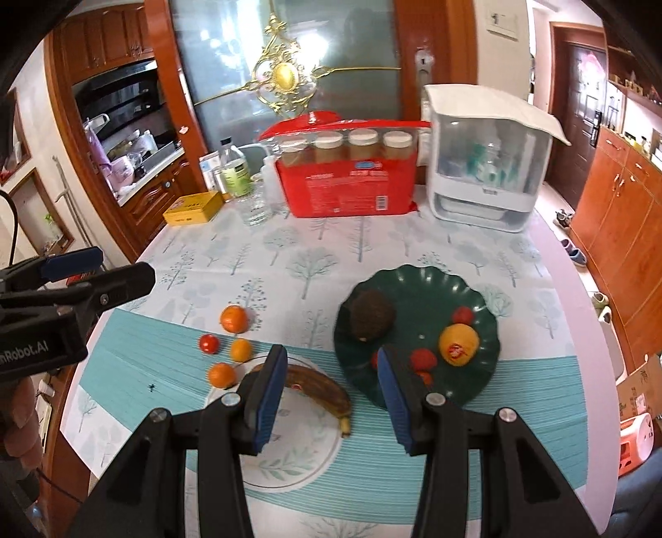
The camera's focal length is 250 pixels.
From the camera's viewpoint, the farther of the sticker and the yellow box is the yellow box.
From the camera's viewpoint, the farther of the brown rough fruit and the dark green plate is the dark green plate.
From the camera's viewpoint, the farther of the red tomato and the white round mat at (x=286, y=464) is the red tomato.
From the camera's viewpoint, the farther of the browned banana and the white plastic cabinet is the white plastic cabinet.
The physical width of the brown rough fruit comes out to 2.5 in.
